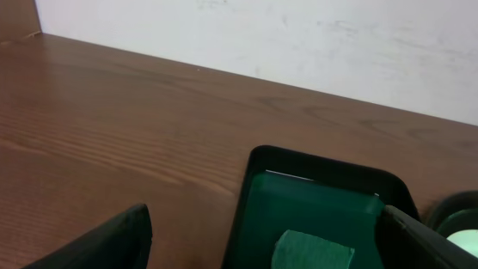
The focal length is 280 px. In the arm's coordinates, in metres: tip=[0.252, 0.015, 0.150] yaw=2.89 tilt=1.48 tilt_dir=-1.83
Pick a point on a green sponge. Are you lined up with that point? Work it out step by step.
Green sponge: at (307, 254)
Going straight down, the gripper lands: below the picture
Offset right in the picture: about 0.063 m
Offset up in the picture: about 0.080 m
Picture right, in the arm's axes = (cos(yaw), sin(yaw)) = (cos(2.89), sin(2.89)) = (-0.969, 0.249)
Picture up, in the arm's axes = (-sin(yaw), cos(yaw)) = (-0.249, -0.969)
Move = offset right * picture right + offset up * picture up = 0.063 * (-0.969, 0.249) + 0.080 * (-0.249, -0.969) = (-0.081, -0.062) m
New position = tip + move = (0.252, 0.015) + (-0.081, -0.062) = (0.171, -0.047) m
Length of the move = sqrt((-0.081)^2 + (-0.062)^2) = 0.102 m
Lined up (within 0.02 m)? 0.102 >= 0.02, so no
